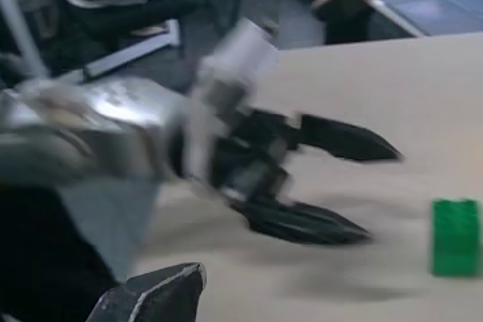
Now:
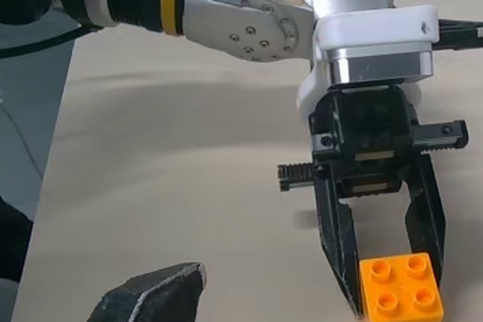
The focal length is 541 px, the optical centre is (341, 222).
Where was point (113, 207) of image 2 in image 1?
out of view
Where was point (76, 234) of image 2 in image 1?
out of view
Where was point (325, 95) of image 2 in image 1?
moved
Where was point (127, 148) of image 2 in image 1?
hidden
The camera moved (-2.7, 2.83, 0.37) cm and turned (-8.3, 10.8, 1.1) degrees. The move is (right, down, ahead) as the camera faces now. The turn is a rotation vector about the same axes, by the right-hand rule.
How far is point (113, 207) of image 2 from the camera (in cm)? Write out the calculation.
Same point in image 1: out of view, so can't triangulate
Estimated depth ≈ 29.4 cm
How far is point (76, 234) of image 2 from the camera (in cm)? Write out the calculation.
Same point in image 1: out of view, so can't triangulate
Estimated depth ≈ 28.0 cm
